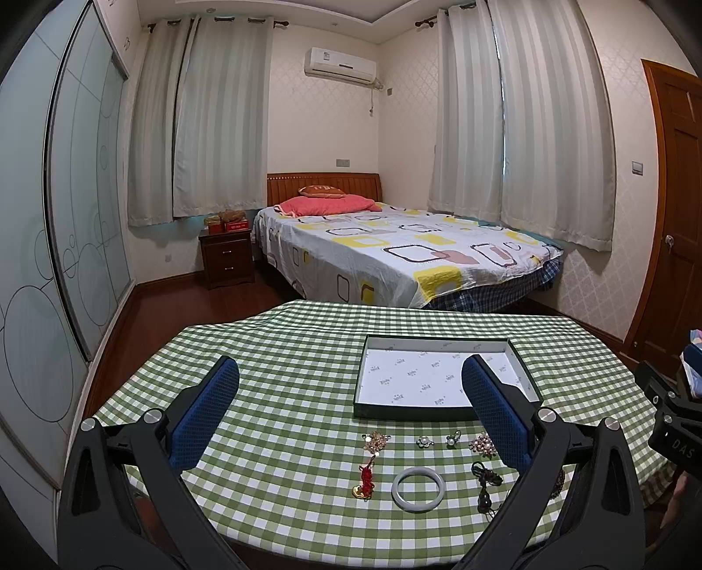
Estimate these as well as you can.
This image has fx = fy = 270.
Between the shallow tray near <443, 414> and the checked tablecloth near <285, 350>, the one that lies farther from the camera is the checked tablecloth.
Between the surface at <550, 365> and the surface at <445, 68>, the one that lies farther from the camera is the surface at <445, 68>.
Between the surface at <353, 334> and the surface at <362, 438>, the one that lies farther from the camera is the surface at <353, 334>.
